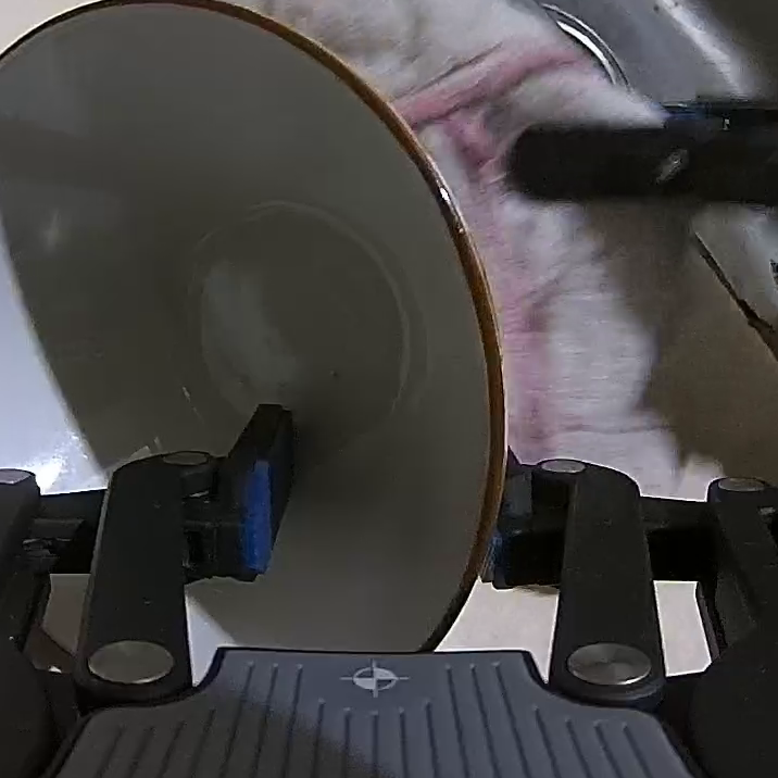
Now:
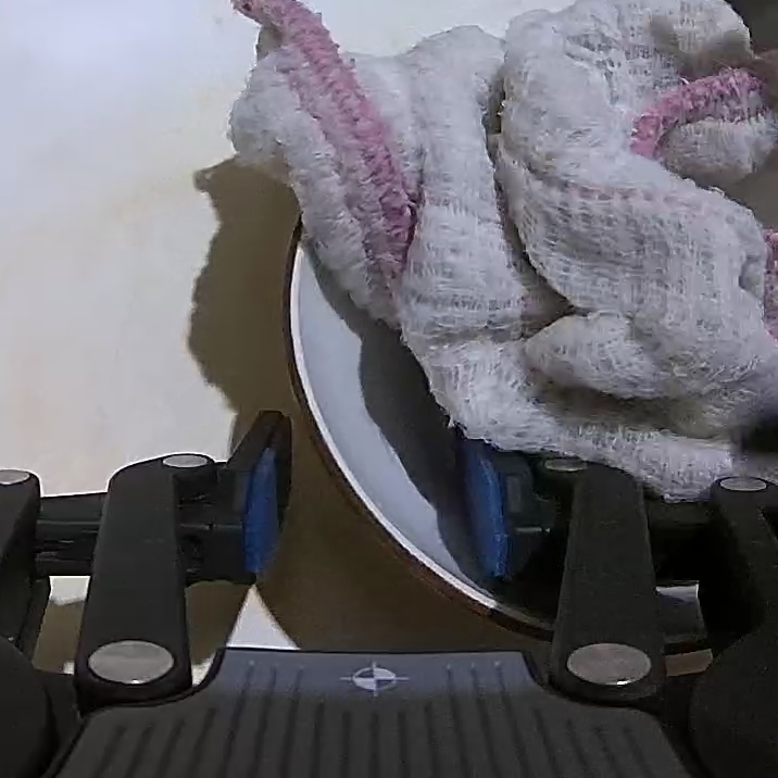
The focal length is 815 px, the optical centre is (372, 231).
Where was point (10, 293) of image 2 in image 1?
out of view
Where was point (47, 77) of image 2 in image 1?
out of view
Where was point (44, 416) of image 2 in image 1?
out of view
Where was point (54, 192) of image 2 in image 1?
out of view
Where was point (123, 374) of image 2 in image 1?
out of view
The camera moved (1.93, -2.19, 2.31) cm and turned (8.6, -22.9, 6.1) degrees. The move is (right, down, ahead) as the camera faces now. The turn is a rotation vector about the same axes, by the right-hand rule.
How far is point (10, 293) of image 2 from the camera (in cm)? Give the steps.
In image 1: out of view, so can't triangulate
Depth ≈ 20.1 cm
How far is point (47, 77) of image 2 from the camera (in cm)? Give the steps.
In image 1: out of view, so can't triangulate
Depth ≈ 25.3 cm
